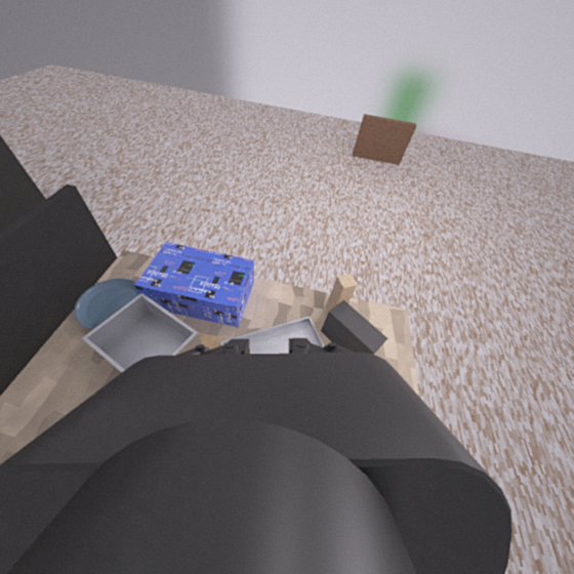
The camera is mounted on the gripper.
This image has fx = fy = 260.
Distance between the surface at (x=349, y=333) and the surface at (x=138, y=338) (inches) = 17
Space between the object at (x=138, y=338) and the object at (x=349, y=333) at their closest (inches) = 10
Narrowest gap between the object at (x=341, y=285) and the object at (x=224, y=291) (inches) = 7
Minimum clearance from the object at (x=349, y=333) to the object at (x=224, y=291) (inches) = 7
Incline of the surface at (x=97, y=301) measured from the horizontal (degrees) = 0
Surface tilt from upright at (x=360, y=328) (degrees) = 90
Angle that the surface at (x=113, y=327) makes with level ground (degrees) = 90
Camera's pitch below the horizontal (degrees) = 52
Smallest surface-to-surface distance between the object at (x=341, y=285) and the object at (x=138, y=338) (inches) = 12
